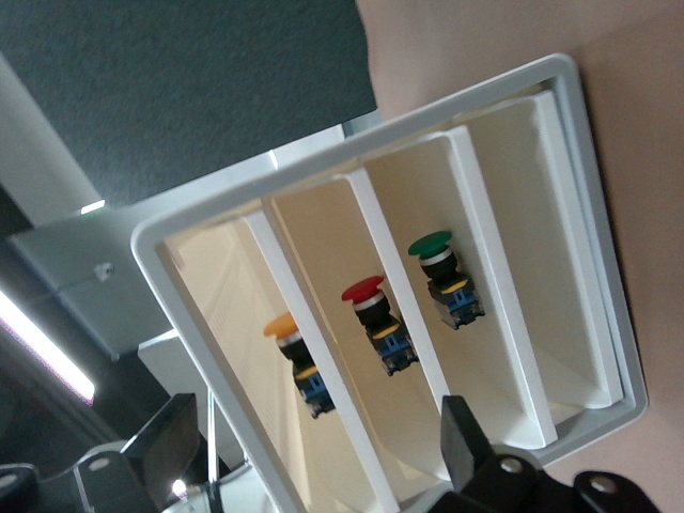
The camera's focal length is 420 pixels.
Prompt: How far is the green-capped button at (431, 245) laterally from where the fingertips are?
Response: right by 8.0 cm

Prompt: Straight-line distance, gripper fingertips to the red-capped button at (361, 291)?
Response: approx. 17.8 cm

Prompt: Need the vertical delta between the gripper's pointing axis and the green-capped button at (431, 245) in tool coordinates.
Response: up by 6.0 cm

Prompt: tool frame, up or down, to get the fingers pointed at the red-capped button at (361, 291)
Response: up

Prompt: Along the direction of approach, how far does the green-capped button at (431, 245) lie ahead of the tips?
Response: approx. 17.8 cm

